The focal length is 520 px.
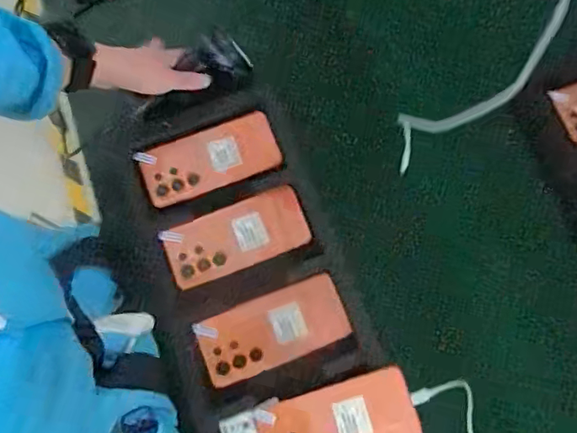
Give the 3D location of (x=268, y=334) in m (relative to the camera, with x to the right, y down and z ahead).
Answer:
(-0.023, 0.134, 0.597)

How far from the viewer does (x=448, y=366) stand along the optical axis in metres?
0.569

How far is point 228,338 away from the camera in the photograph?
59.7cm

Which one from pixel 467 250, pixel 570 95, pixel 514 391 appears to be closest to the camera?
pixel 514 391

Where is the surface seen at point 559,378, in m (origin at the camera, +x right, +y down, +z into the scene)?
(0.297, 0.178, 0.574)

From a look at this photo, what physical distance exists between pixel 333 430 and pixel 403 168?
0.313 metres

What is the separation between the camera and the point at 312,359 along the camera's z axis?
1.934 ft

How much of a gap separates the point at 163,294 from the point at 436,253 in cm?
32.5

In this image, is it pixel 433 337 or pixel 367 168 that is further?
pixel 367 168

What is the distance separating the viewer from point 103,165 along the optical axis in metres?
0.653

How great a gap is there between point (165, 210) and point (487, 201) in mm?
393

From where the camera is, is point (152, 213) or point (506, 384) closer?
point (506, 384)

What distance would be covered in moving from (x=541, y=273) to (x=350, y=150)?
0.269m

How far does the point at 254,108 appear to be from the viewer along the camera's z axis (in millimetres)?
675

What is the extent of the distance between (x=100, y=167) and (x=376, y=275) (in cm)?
36.3

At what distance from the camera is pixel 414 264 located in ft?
2.015

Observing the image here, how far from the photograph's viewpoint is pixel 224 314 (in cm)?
60.2

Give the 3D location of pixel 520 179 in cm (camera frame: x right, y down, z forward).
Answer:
(28.7, -4.5, 64.7)

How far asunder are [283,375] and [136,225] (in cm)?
25.0

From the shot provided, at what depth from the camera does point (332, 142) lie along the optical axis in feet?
2.179

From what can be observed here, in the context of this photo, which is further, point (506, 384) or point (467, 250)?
point (467, 250)

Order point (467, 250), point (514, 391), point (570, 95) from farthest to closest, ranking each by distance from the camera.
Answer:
point (570, 95) → point (467, 250) → point (514, 391)

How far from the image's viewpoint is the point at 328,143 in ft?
2.180
